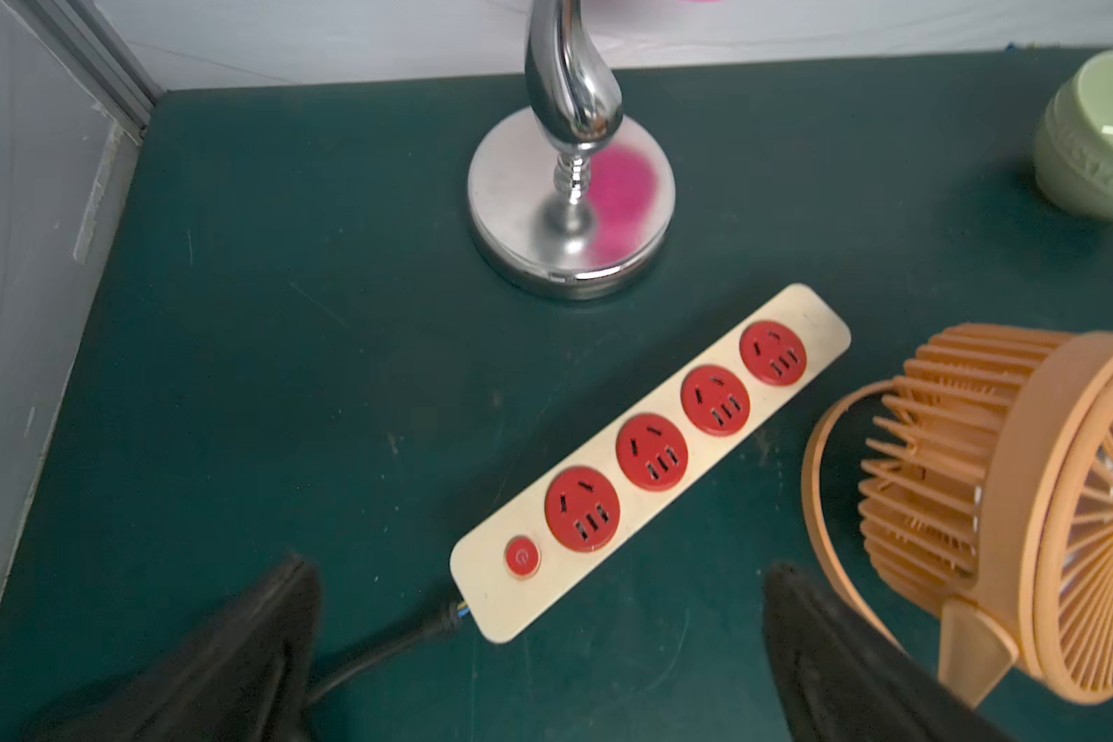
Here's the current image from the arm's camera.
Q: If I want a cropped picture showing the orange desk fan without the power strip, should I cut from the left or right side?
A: Left.
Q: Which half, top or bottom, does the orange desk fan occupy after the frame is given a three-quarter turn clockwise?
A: Top.
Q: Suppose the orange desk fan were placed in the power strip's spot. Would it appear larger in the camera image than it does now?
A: No.
